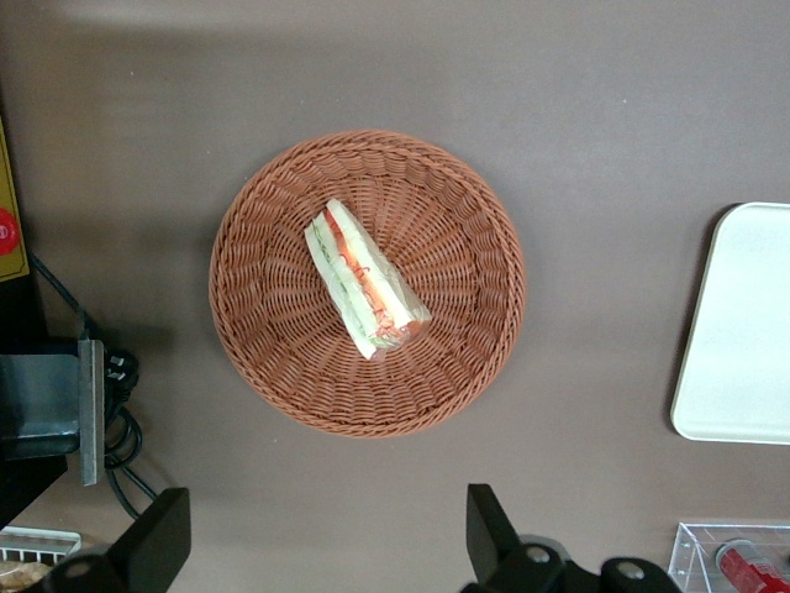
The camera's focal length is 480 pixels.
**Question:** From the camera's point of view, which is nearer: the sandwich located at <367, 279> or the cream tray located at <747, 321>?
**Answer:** sandwich

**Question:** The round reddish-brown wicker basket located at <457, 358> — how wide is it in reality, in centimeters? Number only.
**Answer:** 29.0

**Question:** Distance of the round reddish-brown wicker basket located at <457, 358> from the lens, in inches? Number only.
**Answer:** 19.5

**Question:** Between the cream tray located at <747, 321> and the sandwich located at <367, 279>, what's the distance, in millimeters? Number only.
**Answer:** 419

